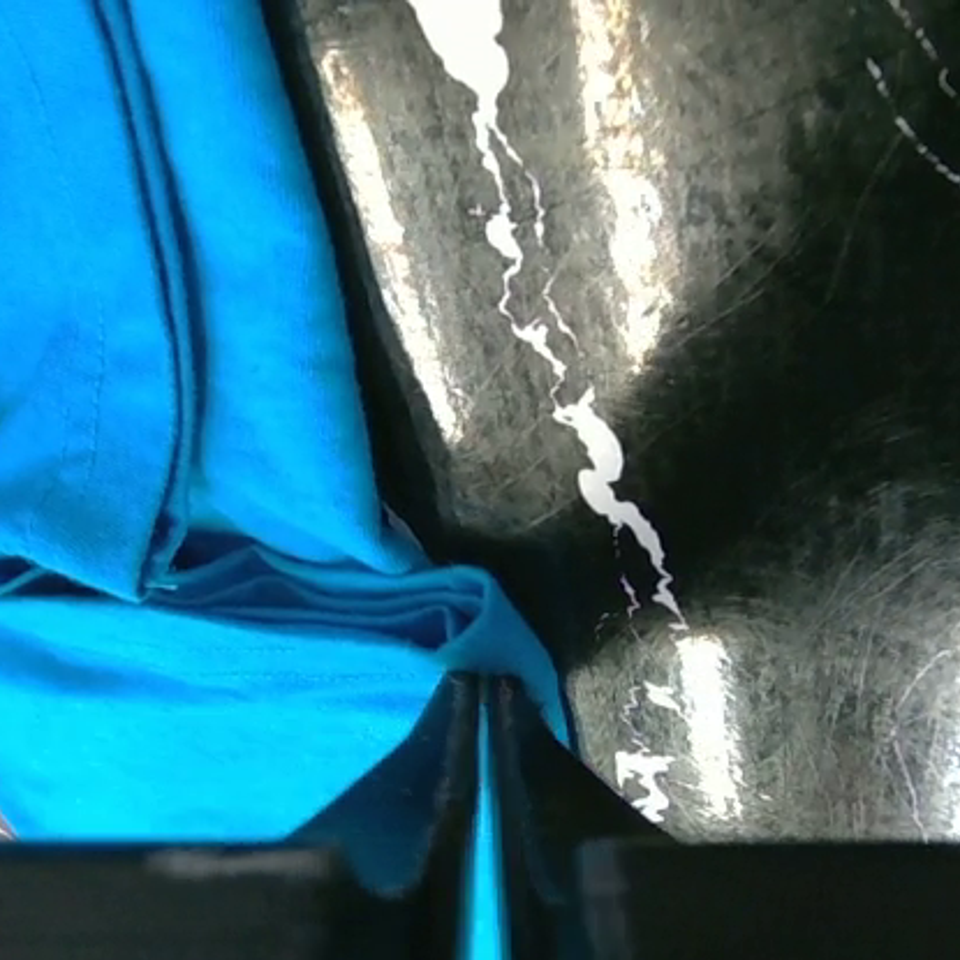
| forward reach from the fingertips to the blue cloth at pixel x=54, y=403 | 2.6 cm. |
| left or right from the jaws to the blue cloth | Left. |
